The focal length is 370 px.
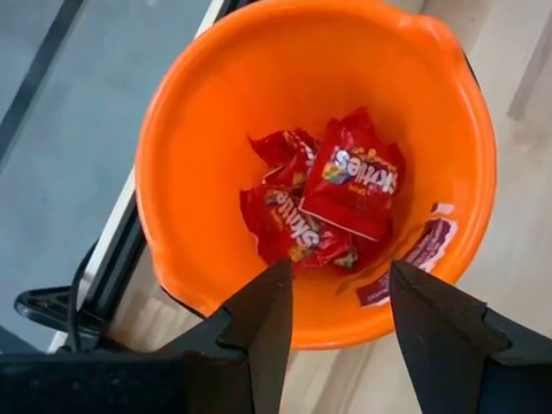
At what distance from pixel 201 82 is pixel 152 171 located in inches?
2.11

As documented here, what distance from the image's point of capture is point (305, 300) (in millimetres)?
203

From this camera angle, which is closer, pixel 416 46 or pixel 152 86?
pixel 416 46

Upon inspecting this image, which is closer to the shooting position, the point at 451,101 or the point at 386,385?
the point at 451,101

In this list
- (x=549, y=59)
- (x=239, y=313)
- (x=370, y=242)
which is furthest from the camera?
(x=549, y=59)

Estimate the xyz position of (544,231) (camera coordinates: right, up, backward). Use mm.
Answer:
(202, -19, -261)

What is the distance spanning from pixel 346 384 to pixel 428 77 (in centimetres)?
22.8

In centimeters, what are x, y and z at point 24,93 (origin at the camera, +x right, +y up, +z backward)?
(-89.4, 40.5, -141.0)

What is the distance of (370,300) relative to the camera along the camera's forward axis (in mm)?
179

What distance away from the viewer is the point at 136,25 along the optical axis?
1331 millimetres

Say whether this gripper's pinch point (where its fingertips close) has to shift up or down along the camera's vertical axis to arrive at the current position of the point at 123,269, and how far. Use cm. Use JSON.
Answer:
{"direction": "down", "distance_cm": 3.2}

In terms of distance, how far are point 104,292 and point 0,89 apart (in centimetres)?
148.7

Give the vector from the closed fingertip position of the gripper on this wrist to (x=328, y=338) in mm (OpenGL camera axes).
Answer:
(3, -37, -52)

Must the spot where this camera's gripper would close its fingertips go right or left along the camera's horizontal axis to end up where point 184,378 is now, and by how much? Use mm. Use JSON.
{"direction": "left", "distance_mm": 29}

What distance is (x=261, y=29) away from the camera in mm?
189

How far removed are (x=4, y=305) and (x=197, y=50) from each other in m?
1.511

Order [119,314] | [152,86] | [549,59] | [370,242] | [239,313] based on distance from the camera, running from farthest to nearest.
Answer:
[152,86]
[119,314]
[549,59]
[370,242]
[239,313]

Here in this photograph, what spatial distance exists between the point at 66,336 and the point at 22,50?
1.505 m

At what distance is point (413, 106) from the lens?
0.646 feet

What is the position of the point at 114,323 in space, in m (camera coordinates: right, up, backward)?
(-0.136, -0.099, -0.328)

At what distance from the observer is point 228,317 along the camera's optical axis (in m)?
0.070

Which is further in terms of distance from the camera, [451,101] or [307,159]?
[307,159]

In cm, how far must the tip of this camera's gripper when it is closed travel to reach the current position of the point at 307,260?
14.1

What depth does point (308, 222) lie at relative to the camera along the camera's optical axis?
24.0 cm

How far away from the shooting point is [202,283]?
0.586 ft

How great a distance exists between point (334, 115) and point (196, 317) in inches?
7.73

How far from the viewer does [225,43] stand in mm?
190
